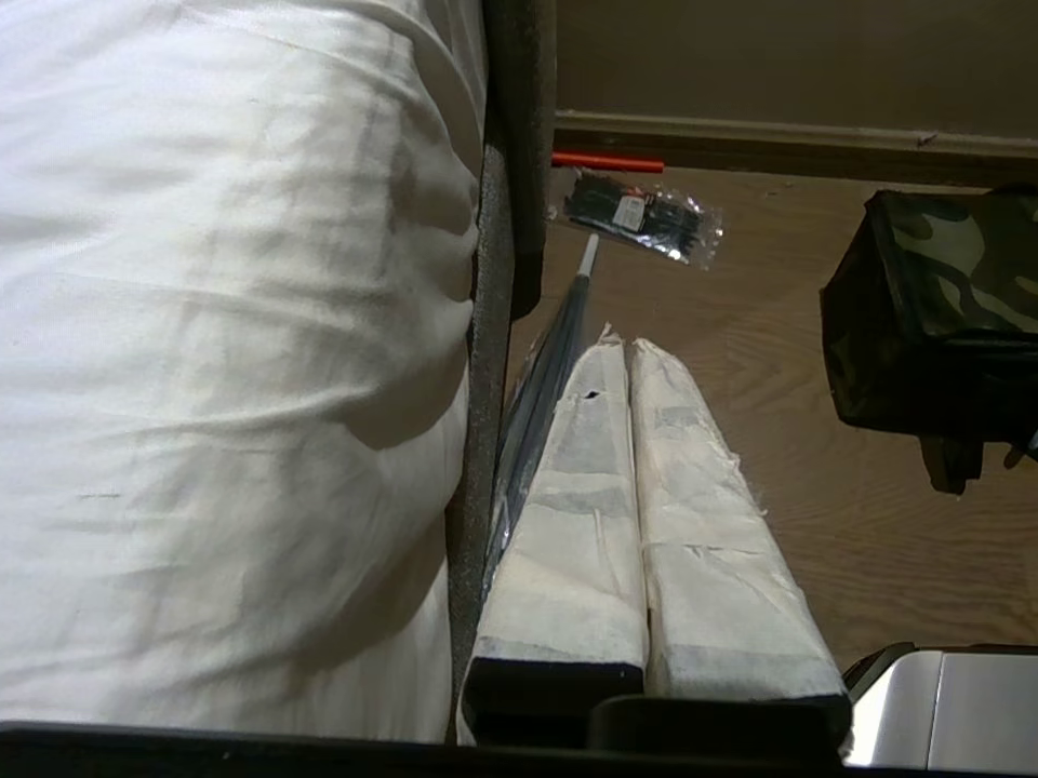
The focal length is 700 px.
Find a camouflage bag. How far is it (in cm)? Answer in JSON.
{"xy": [1023, 303], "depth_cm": 66.9}
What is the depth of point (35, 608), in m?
0.170
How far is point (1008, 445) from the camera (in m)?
0.798
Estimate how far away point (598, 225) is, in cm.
91.9
